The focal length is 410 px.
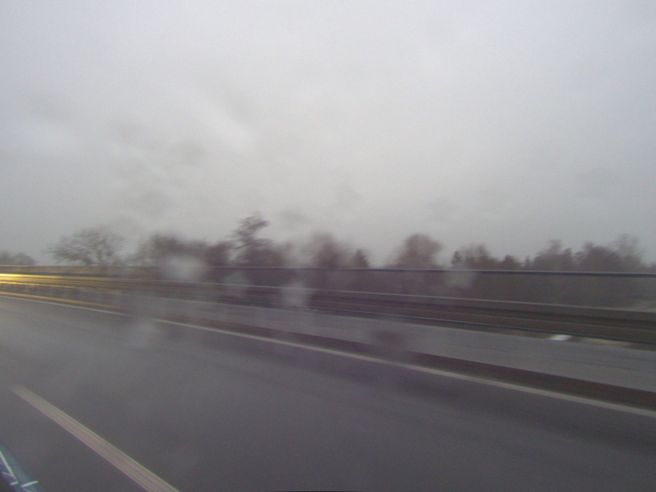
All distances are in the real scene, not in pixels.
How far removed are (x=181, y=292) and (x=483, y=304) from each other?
7.25 m

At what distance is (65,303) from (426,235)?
55421mm

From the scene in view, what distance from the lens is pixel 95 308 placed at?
10692 millimetres

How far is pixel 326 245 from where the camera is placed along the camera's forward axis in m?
36.1

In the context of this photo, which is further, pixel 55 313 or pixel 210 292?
pixel 55 313

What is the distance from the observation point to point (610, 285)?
5.57 m

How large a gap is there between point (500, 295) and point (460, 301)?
1114 mm

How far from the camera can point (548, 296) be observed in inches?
232

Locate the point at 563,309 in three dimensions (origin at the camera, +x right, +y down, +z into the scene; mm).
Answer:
(2729, 720, 4803)

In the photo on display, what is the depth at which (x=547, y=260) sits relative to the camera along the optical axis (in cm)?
599

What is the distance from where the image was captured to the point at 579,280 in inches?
229

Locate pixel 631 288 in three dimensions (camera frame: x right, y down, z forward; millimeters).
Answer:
(3950, 543, 5402)

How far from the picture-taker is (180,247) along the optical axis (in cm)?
6310

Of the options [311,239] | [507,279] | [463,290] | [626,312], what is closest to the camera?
[626,312]

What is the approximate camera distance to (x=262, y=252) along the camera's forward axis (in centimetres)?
3847

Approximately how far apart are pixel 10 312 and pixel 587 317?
41.7 feet

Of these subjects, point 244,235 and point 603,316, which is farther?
point 244,235

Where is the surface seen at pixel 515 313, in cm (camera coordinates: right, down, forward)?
(234, 81, 514)

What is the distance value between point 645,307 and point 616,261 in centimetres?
148

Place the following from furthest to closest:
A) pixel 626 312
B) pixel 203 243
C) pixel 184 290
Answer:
1. pixel 203 243
2. pixel 184 290
3. pixel 626 312

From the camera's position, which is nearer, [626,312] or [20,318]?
[626,312]

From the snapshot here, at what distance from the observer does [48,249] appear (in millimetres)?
53514

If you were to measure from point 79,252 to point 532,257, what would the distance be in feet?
200
